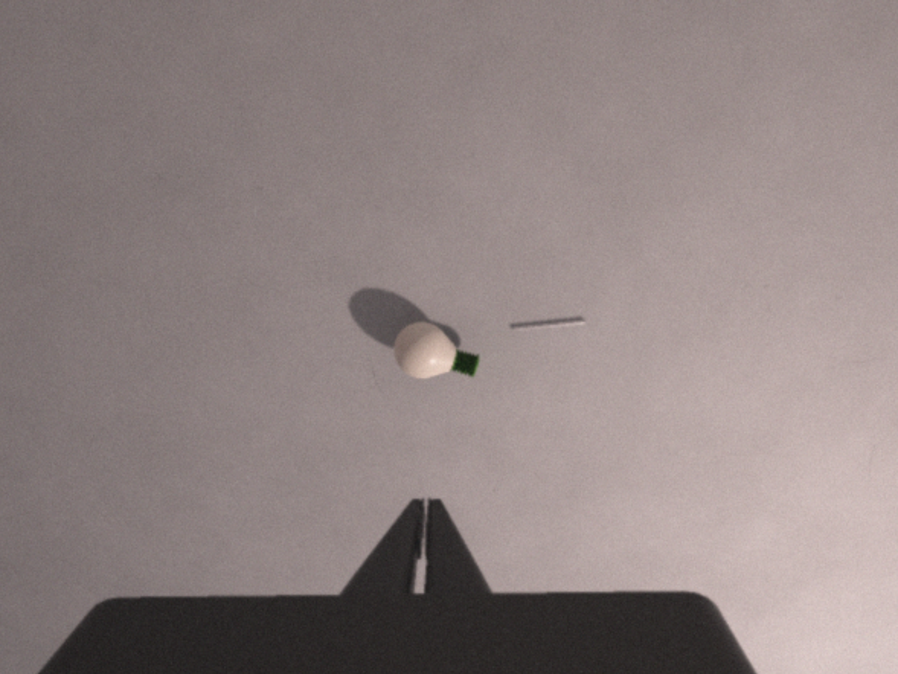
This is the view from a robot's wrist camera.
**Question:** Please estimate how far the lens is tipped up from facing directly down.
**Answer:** 24°

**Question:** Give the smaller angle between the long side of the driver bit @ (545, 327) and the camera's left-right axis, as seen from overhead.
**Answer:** 7°

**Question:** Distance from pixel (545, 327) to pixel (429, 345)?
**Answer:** 2.7 inches

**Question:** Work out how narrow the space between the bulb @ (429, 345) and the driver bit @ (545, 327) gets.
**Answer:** 1.0 inches

